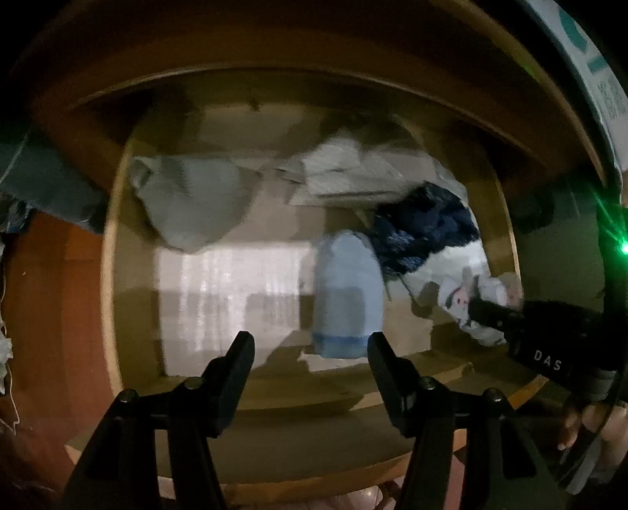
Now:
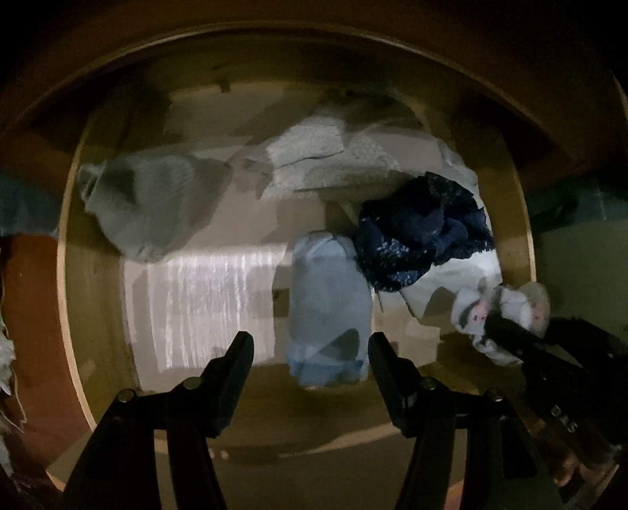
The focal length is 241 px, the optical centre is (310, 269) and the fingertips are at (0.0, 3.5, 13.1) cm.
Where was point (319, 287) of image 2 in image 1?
[342, 272]
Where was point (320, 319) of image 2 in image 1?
[343, 299]
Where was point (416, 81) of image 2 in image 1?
[413, 107]
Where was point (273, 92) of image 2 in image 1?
[297, 114]
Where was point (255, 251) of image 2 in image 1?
[283, 246]
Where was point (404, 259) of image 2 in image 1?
[410, 246]
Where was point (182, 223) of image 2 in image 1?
[224, 218]
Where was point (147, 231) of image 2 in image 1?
[194, 220]
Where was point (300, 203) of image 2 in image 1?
[323, 208]
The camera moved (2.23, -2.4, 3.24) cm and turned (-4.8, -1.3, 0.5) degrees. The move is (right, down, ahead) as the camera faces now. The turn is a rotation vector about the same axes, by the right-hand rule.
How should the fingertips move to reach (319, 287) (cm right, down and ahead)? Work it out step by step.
Same point in image 1: (342, 272)
Lens distortion: small
With the camera's turn undone = (342, 272) rotated by (4.8, 1.3, -0.5) degrees = (348, 251)
Disparity in y = 251 - 287 = -36 px
Pixels from centre = 251 - 269 = -18 px
Depth = (focal length * move down - pixels from centre * move ahead) / disparity = (241 * (-2.4) - (-18) * 3.24) / (-36) = (-578.4 - (-58.32)) / (-36) = -520.08 / (-36) = 14.4 cm
Right of the camera = (x - centre x) * depth / focal length = (319 - 310) * 14.4 / 241 = 0.5 cm
Down from the camera = (y - centre y) * depth / focal length = (287 - 269) * 14.4 / 241 = 1.1 cm
From the fingertips = (right, down, depth) - fingertips = (0.5, 1.1, 14.4) - (0.0, 3.5, 13.1) = (0.5, -2.4, 1.3) cm
If I closed now, would that point be between the fingertips? no
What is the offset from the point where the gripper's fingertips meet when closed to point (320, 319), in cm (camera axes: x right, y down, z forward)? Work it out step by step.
Same point in image 1: (343, 299)
Lens distortion: small
With the camera's turn undone = (343, 299) rotated by (4.8, 1.3, -0.5) degrees = (349, 278)
Disparity in y = 278 - 319 = -41 px
Pixels from centre = 278 - 269 = 9 px
Depth = (focal length * move down - pixels from centre * move ahead) / disparity = (241 * (-2.4) - 9 * 3.24) / (-41) = (-578.4 - 29.16) / (-41) = -607.56 / (-41) = 14.8 cm
Right of the camera = (x - centre x) * depth / focal length = (320 - 310) * 14.8 / 241 = 0.6 cm
Down from the camera = (y - centre y) * depth / focal length = (319 - 269) * 14.8 / 241 = 3.1 cm
From the fingertips = (right, down, depth) - fingertips = (0.6, 3.1, 14.8) - (0.0, 3.5, 13.1) = (0.6, -0.4, 1.7) cm
If I closed now, would that point be between the fingertips? no
